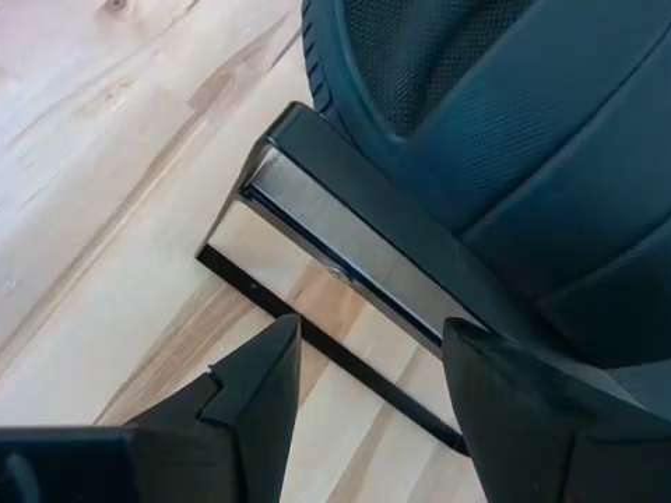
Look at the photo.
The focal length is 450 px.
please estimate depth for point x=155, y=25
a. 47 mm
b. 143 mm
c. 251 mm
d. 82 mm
c
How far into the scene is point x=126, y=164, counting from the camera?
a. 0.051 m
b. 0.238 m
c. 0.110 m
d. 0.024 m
b
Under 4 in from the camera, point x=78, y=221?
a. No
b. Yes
a
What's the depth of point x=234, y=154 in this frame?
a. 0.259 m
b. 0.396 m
a
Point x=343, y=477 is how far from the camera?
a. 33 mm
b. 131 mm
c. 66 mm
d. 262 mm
d
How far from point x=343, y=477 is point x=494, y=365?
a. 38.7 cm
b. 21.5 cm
b
